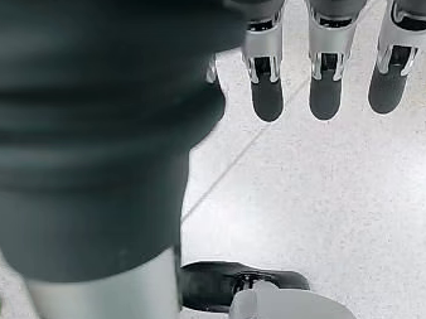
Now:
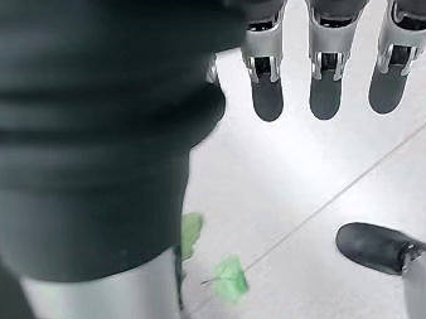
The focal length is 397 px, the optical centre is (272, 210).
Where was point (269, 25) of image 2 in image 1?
on the gripper
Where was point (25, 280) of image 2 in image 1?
on the gripper
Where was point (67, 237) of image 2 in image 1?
on the gripper
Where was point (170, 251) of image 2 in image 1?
on the gripper
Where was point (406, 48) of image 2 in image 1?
on the gripper
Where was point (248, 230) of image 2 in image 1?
hidden
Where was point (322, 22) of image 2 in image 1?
on the gripper
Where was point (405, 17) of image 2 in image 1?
on the gripper
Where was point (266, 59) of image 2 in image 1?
on the gripper
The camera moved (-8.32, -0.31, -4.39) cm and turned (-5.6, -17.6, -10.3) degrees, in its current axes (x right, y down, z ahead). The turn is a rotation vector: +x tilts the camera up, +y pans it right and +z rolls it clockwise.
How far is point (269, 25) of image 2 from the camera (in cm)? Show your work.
In image 1: it moves with the camera, so can't triangulate
Depth ≈ 14.9 cm
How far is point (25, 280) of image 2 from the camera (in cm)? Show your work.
In image 1: it moves with the camera, so can't triangulate
Depth ≈ 6.5 cm
